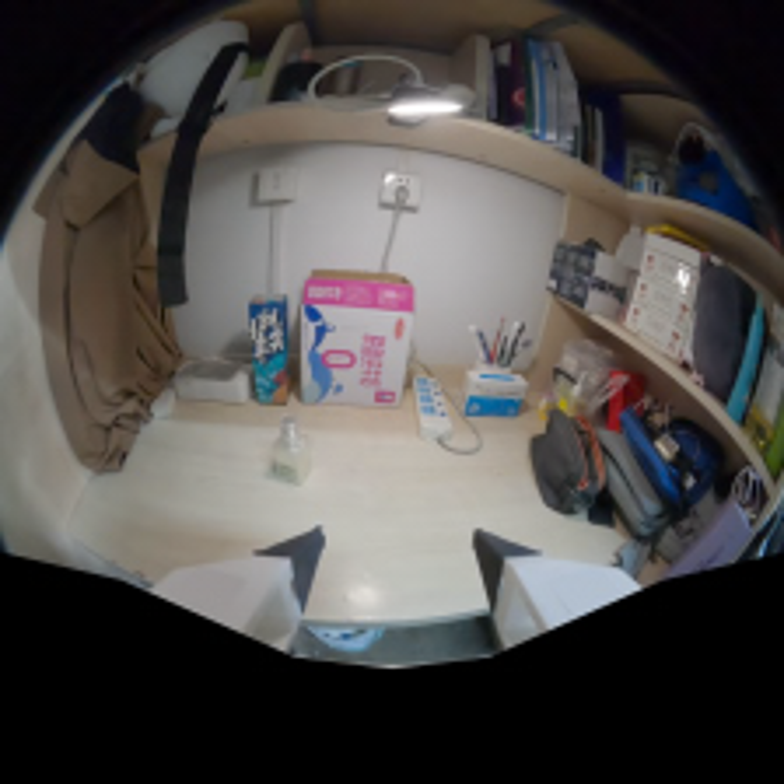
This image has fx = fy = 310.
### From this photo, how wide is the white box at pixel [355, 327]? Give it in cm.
21.8

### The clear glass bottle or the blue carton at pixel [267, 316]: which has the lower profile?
clear glass bottle

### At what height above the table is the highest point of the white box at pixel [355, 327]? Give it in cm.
28.0

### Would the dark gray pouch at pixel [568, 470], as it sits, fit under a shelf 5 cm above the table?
no

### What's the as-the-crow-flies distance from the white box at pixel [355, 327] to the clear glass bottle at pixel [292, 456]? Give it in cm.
28.0

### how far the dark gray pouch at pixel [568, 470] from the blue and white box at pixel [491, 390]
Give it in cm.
27.3

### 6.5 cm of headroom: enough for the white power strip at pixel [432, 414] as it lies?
yes

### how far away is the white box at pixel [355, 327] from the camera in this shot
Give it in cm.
58.7

